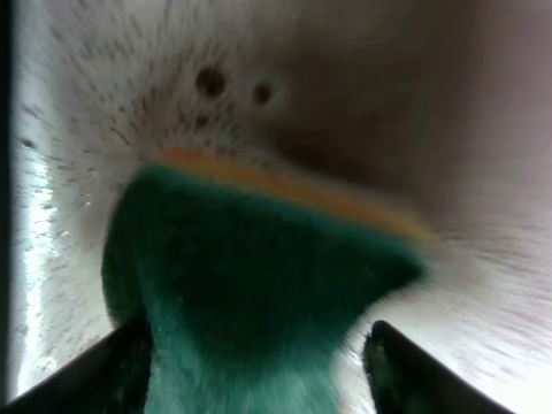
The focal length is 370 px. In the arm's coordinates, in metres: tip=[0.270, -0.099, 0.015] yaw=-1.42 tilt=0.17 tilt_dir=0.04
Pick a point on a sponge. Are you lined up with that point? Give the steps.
Sponge: at (245, 276)
Going straight down, the gripper lands at: (254, 340)
Offset right in the picture ≈ -0.002 m
Offset up in the picture ≈ 0.019 m
Picture right, in the arm's axes = (cos(yaw), sin(yaw)) = (cos(-1.42), sin(-1.42)) = (0.150, -0.989)
Picture up, in the arm's axes = (-sin(yaw), cos(yaw)) = (0.989, 0.150)
Move = offset right × picture right + offset up × picture up = -0.002 × (0.150, -0.989) + 0.019 × (0.989, 0.150) = (0.018, 0.005) m
Goal = tip + move = (0.270, -0.099) + (0.018, 0.005) = (0.288, -0.094) m
Distance to move = √(0.018² + 0.005²) = 0.019 m
Lined up (within 0.02 m)? 0.019 < 0.02, so yes
